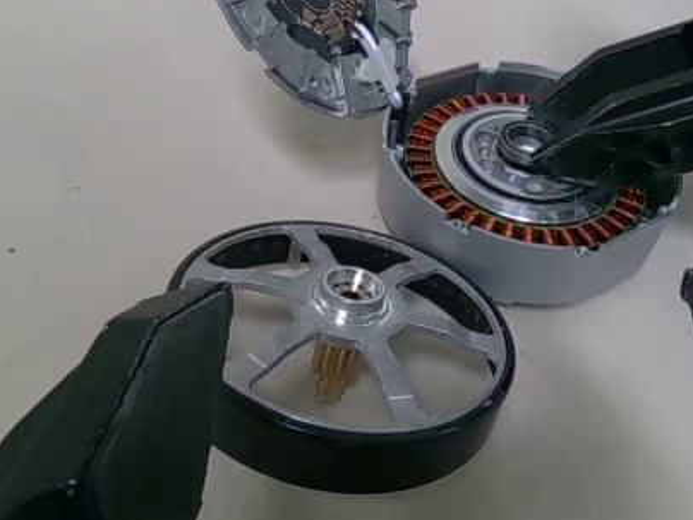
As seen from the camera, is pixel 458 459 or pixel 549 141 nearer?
pixel 458 459

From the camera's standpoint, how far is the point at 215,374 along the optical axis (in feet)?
0.315

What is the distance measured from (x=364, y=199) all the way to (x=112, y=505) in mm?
157

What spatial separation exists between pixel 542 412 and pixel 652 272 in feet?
0.215

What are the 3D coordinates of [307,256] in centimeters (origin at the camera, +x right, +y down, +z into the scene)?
(-0.9, -0.1, 17.0)

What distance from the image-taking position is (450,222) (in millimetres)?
175

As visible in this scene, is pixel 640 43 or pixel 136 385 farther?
pixel 640 43

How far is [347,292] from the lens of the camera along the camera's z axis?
0.500 feet

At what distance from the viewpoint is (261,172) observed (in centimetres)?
21.8

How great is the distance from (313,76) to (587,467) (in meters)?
0.119

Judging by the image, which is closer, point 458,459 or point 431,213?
point 458,459

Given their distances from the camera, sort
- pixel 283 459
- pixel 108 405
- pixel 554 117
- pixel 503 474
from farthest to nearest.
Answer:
pixel 554 117
pixel 503 474
pixel 283 459
pixel 108 405

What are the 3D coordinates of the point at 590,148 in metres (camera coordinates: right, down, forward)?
(0.067, -0.030, 0.180)

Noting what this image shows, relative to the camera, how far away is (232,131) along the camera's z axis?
23.0cm

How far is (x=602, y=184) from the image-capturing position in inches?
7.44

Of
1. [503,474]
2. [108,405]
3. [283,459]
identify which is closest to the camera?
[108,405]

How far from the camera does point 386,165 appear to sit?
0.630ft

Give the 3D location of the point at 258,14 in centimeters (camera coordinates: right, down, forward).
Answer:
(-2.2, -6.1, 16.6)

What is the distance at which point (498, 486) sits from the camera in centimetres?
15.3

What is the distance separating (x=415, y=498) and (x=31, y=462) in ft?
0.341

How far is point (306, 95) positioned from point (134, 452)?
12.5 cm

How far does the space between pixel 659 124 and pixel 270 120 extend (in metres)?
0.127

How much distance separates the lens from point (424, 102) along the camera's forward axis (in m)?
0.215
